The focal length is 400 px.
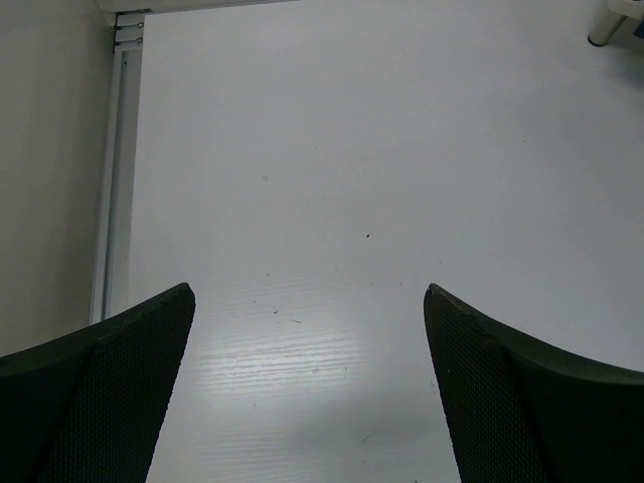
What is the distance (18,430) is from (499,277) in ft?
1.391

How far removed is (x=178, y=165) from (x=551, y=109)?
0.463 metres

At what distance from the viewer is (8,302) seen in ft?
1.152

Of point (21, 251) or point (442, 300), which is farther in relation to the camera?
point (21, 251)

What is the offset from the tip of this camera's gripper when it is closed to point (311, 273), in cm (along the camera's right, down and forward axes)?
(-0.5, 1.3, 27.0)

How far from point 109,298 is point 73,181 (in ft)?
0.490

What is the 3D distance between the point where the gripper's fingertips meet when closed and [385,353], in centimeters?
26.7

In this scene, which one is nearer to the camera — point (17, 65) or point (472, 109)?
point (17, 65)

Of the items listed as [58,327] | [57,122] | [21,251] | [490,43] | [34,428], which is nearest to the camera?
[34,428]

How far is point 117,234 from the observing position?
0.455 m

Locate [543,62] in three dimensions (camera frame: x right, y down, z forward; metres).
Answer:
(0.291, -0.239, 0.513)

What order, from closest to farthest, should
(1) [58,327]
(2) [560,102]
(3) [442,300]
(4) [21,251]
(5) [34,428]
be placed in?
(5) [34,428]
(3) [442,300]
(4) [21,251]
(1) [58,327]
(2) [560,102]

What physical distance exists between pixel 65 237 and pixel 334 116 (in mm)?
342

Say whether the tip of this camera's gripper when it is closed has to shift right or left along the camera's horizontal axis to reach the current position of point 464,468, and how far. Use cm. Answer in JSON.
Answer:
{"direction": "right", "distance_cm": 4.4}

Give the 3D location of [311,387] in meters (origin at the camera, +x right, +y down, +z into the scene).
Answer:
(-0.010, 0.138, 0.381)

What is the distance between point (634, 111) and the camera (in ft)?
1.593

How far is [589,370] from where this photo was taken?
0.069m

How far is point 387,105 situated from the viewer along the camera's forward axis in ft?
1.611

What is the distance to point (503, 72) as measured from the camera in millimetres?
507

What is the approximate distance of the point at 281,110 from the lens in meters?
0.490

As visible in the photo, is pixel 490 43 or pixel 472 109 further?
pixel 490 43

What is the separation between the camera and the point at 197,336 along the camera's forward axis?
15.69 inches

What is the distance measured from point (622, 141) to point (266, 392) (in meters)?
0.503

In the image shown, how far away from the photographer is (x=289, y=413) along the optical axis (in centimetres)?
37.3

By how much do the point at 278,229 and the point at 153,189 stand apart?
0.156 m

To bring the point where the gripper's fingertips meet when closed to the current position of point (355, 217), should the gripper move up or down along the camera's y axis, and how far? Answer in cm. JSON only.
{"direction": "up", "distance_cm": 4.7}

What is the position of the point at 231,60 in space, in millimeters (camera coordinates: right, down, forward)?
(-119, -243, 519)
